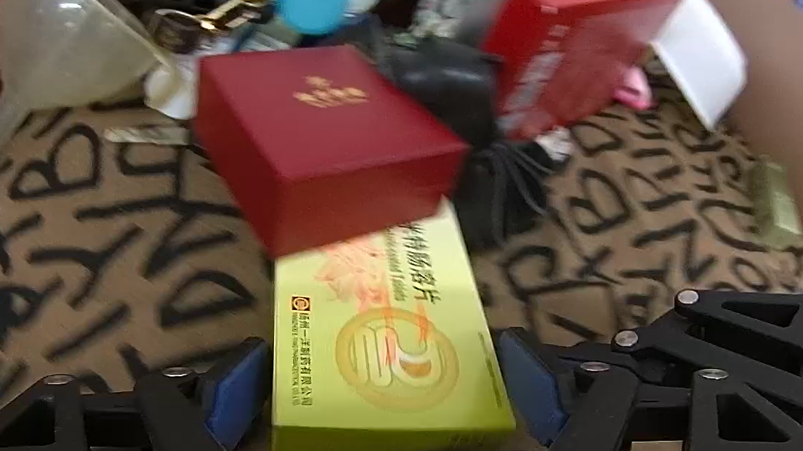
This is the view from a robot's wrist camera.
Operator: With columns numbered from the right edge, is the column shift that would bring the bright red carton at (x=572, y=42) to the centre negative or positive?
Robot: positive
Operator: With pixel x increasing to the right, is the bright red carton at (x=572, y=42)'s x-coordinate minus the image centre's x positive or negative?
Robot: positive
